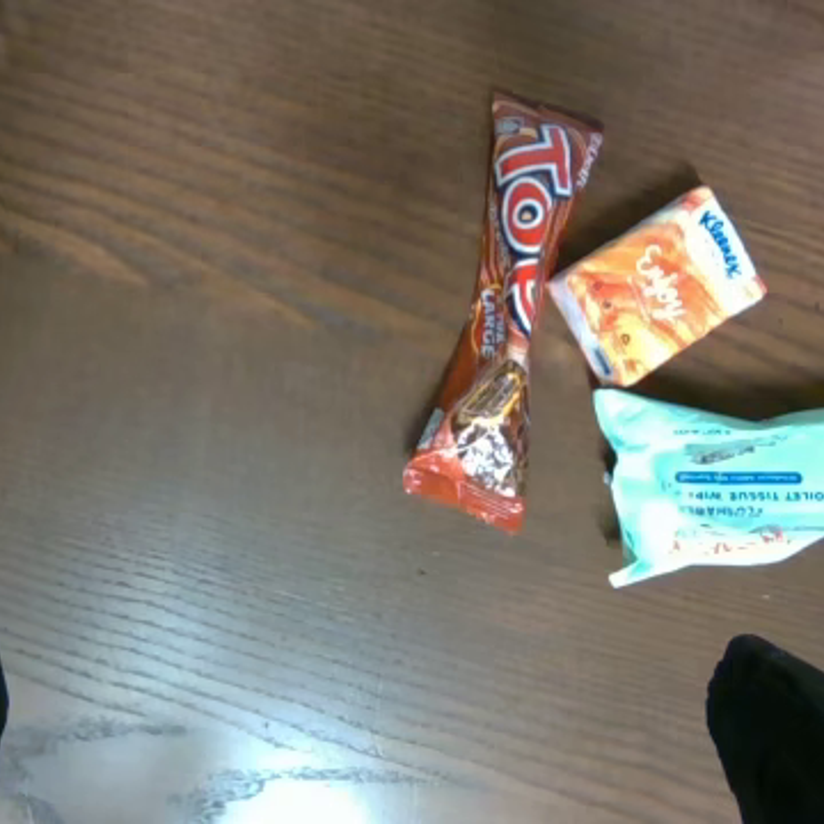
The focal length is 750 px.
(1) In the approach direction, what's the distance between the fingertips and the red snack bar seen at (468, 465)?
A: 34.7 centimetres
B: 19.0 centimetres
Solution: B
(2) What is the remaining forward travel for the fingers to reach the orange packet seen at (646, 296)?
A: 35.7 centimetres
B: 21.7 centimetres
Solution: B
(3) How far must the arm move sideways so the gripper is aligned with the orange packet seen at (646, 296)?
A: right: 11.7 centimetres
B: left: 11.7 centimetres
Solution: A
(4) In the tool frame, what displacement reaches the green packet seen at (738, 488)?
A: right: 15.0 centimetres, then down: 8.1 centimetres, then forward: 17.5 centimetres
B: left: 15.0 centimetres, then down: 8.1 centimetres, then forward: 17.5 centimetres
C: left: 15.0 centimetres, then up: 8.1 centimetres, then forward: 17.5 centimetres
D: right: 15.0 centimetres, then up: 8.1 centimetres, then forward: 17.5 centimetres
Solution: A
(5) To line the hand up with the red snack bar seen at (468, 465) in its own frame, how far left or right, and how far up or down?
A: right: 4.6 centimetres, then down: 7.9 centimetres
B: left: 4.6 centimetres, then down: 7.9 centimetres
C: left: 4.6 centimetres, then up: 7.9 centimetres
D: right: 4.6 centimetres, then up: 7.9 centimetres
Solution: A
